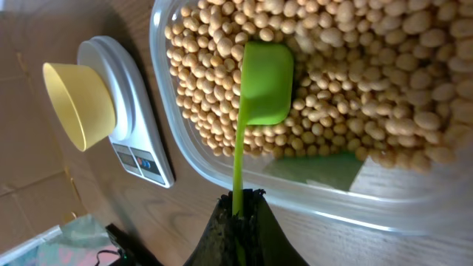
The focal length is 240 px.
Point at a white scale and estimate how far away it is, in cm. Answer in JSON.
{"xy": [135, 140], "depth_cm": 34.1}
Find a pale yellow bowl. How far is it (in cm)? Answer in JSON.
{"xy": [77, 91], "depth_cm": 27.3}
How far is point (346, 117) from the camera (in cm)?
11.0
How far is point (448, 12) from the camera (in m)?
0.07
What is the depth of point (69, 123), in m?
0.35
